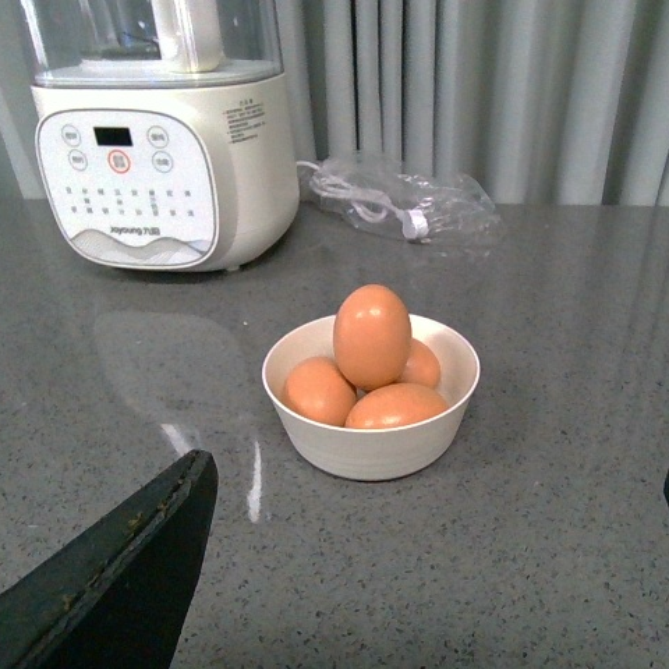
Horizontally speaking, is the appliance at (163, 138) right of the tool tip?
no
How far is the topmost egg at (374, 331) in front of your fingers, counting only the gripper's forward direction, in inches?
6.9 in
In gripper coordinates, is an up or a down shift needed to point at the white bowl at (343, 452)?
down
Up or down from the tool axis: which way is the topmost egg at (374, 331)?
down
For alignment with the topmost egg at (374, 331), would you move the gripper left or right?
left
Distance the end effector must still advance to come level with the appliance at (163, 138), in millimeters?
374 mm
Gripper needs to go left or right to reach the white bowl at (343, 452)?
left
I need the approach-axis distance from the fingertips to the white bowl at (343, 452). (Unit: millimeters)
135 mm
